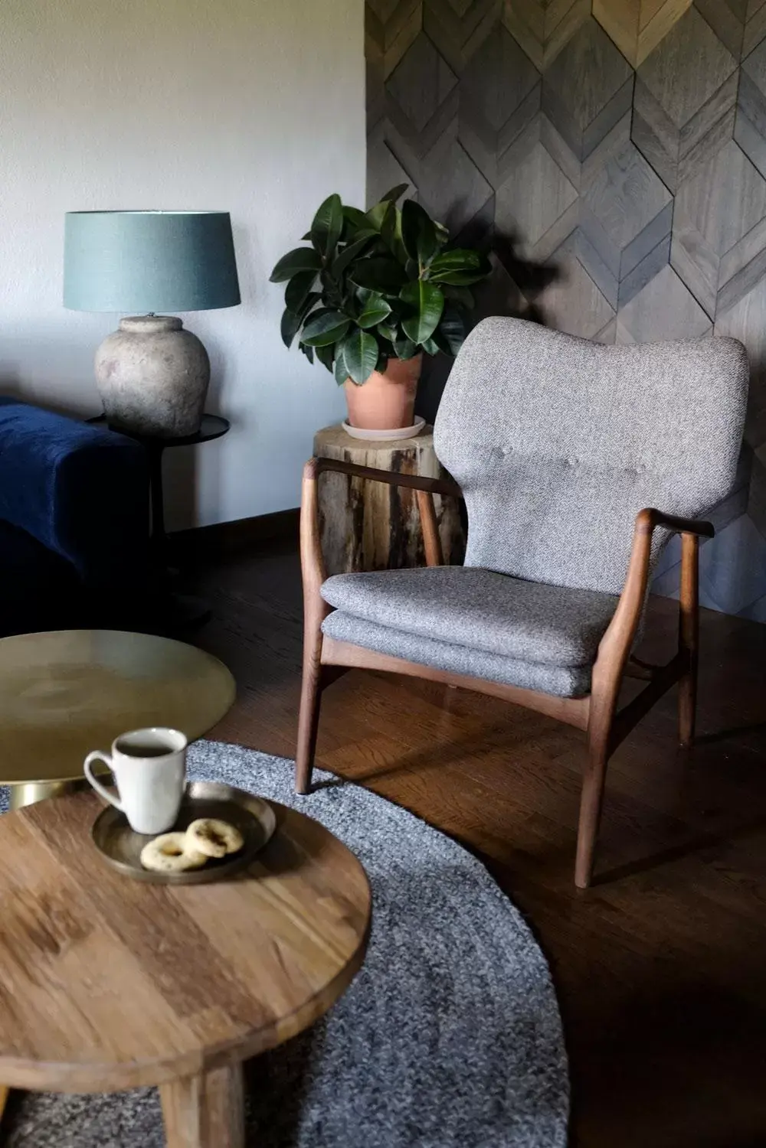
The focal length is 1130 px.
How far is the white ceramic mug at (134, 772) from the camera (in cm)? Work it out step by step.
Opposite edges: (140, 728), (141, 834)
Real span ≈ 11.9 cm
Span in pixels = √((141 − 140)² + (834 − 728)²) = 106 px
Distance from the camera = focal length × real span ÷ span in pixels = 1130 × 11.9 ÷ 106 = 126.9 cm
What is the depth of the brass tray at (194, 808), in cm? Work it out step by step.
Opposite edges: (107, 860), (273, 810)
Real span ≈ 20.0 cm
Span in pixels = √((273 − 107)² + (860 − 810)²) = 173 px
Distance from the camera = focal length × real span ÷ span in pixels = 1130 × 20.0 ÷ 173 = 130.6 cm
